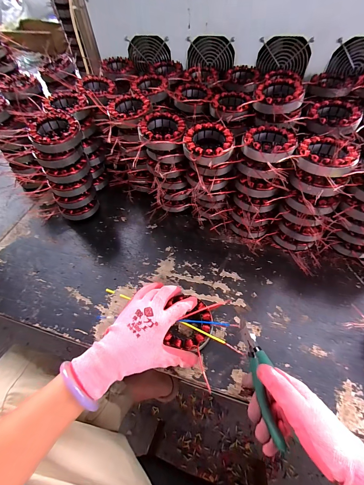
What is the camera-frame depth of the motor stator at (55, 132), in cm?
41.7
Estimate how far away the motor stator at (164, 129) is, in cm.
41.4
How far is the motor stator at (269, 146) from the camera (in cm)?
38.5
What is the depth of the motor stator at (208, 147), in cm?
39.0
